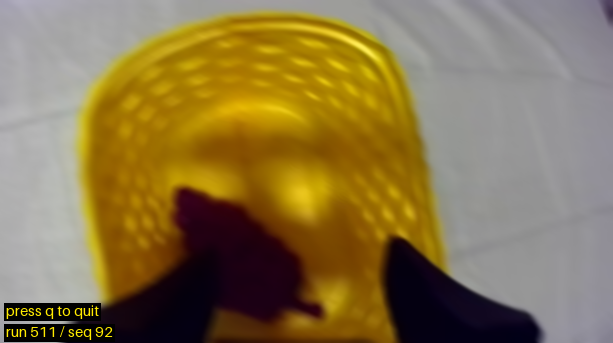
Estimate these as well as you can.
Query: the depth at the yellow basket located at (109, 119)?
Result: The depth of the yellow basket located at (109, 119) is 17 centimeters.
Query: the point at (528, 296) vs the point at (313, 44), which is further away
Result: Seen from the camera, of the point at (528, 296) and the point at (313, 44) the further one is the point at (528, 296).
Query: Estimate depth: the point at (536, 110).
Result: Measured from the camera, the point at (536, 110) is 33 centimeters away.
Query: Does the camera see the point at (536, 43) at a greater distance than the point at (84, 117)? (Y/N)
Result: Y
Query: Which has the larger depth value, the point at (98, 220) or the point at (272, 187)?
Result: Looking at the point at (98, 220) and the point at (272, 187), the one further back is the point at (272, 187).
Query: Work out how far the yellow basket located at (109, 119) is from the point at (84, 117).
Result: The real-world distance between the yellow basket located at (109, 119) and the point at (84, 117) is approximately 2 centimeters.
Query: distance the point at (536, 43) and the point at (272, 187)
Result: The distance separating the point at (536, 43) and the point at (272, 187) is roughly 34 centimeters.
